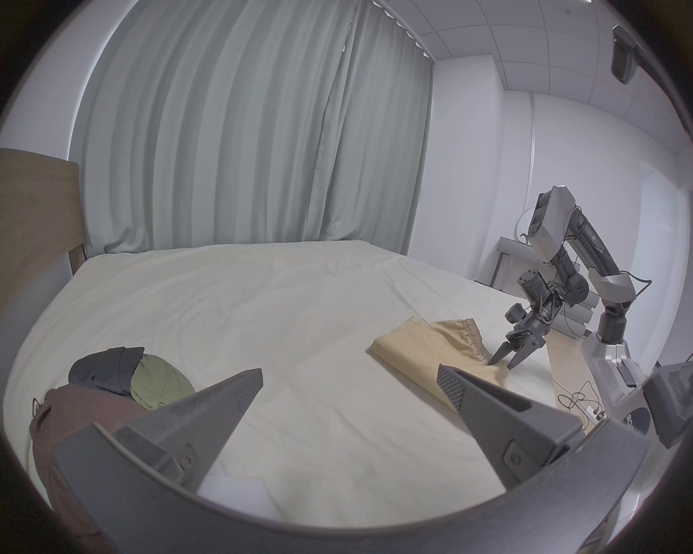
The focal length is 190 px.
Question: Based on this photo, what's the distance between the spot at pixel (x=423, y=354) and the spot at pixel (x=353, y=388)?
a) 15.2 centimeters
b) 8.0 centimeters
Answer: a

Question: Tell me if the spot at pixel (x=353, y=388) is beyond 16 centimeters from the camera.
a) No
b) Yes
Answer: b

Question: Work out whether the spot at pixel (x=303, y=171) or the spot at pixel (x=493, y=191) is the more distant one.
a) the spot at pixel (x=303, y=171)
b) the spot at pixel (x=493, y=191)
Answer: b

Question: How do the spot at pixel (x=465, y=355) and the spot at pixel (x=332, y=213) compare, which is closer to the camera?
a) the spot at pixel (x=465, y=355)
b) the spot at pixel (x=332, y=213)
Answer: a

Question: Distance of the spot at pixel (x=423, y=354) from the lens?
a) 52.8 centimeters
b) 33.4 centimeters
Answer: b

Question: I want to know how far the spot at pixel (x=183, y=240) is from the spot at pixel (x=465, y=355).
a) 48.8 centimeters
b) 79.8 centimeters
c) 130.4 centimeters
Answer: c

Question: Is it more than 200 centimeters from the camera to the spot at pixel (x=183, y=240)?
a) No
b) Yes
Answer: a

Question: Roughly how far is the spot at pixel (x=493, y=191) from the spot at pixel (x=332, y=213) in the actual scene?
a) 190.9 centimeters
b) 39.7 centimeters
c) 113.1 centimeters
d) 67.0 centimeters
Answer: a

